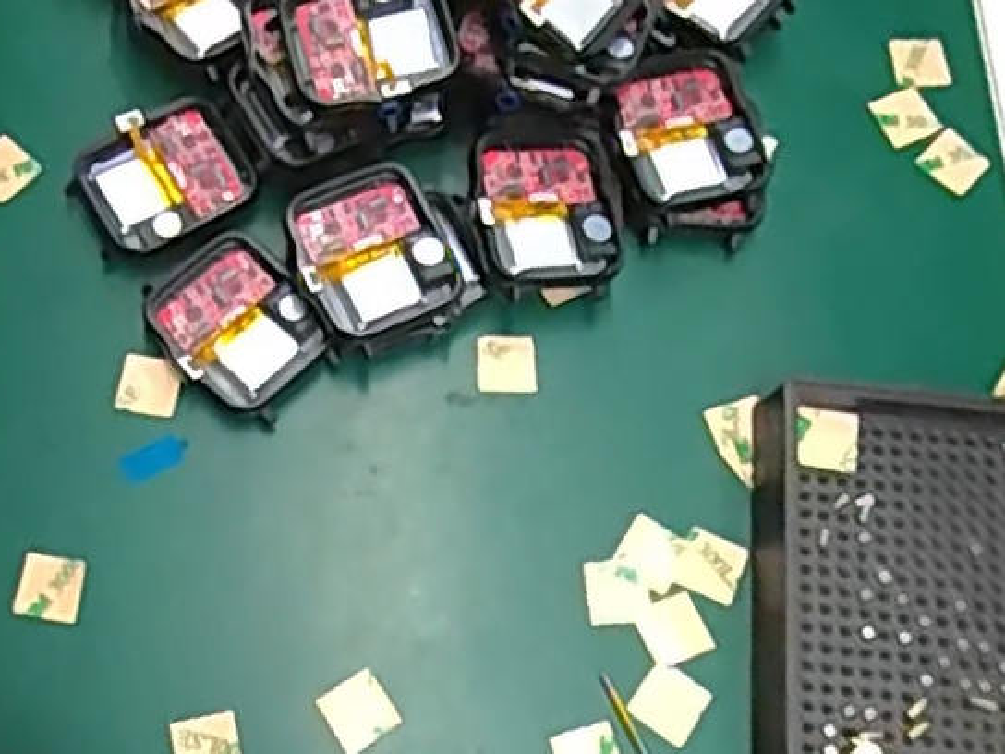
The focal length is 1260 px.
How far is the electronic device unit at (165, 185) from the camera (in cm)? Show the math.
Opposite edges: (91, 212), (236, 138)
True size ≈ 4.4 cm
Apparent size = √((236 - 91)² + (212 - 138)²) = 163 px
Distance from the camera = focal length × true size / apparent size = 1260 × 4.4 / 163 = 34.0 cm
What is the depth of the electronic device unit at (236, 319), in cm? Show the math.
Opposite edges: (170, 271), (301, 374)
True size ≈ 4.3 cm
Apparent size = √((301 - 170)² + (374 - 271)²) = 167 px
Distance from the camera = focal length × true size / apparent size = 1260 × 4.3 / 167 = 32.4 cm
